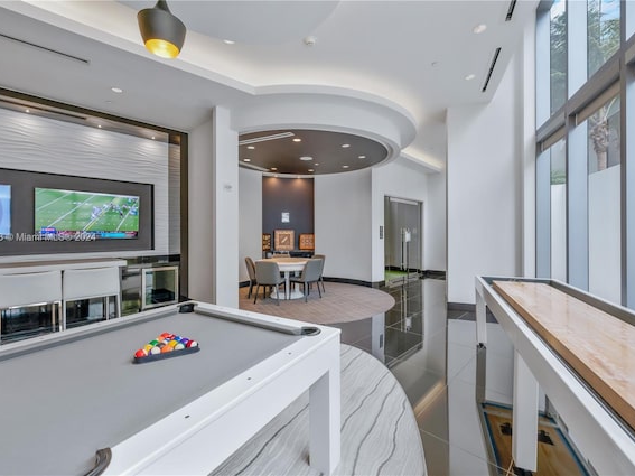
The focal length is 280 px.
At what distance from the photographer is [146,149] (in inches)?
214

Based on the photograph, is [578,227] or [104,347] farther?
[578,227]

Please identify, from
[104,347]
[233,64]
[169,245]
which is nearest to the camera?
[104,347]

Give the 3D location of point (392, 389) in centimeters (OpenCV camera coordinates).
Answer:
(69, 139, 261)

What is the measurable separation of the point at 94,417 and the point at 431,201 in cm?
997

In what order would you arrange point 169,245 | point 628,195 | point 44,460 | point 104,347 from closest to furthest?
1. point 44,460
2. point 104,347
3. point 628,195
4. point 169,245

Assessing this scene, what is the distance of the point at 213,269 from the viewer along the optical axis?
15.2 ft

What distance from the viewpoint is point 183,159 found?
5.56m

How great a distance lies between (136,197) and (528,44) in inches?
289

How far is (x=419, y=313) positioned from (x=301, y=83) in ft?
14.4

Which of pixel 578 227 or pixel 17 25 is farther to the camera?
pixel 578 227

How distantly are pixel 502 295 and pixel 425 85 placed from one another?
350 cm

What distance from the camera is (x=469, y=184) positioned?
5.18m

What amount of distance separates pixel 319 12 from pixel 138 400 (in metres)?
3.08

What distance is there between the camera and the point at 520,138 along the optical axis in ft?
15.8

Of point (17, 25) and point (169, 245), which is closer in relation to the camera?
point (17, 25)

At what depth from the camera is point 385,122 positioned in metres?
4.91

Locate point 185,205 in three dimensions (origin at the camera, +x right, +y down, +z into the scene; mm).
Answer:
(-2576, -630, 5528)

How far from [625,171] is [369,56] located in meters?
3.00

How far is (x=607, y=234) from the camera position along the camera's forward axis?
2.85 metres

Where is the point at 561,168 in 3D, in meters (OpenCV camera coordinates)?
(3.36, -0.95, 3.92)

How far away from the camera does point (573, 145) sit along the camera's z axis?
3472 millimetres

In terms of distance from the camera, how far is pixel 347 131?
183 inches
